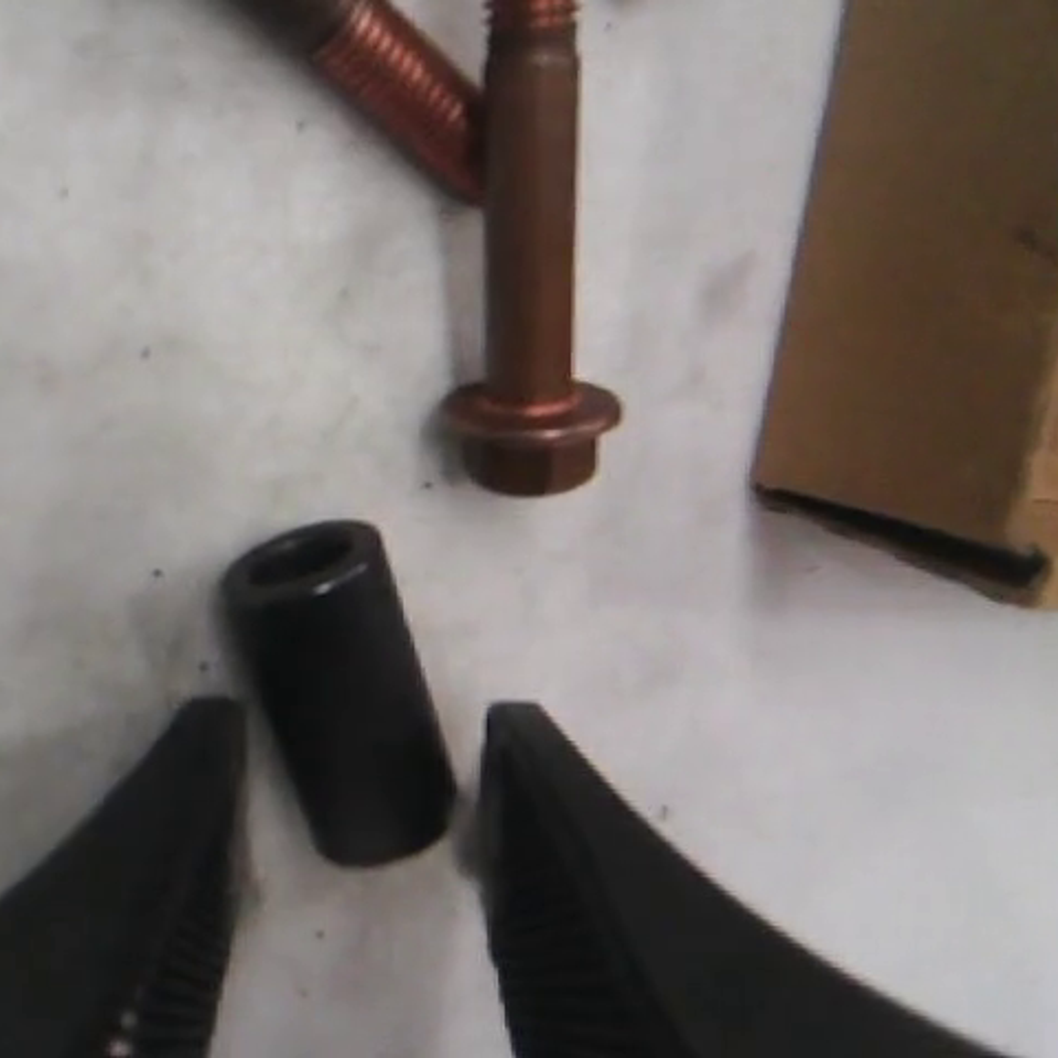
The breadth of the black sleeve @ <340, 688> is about 1.7 centimetres.
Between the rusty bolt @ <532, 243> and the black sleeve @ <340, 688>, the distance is 5.0 centimetres.
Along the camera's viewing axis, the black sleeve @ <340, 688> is 10.9 centimetres out.
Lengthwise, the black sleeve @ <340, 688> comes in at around 3.8 centimetres.
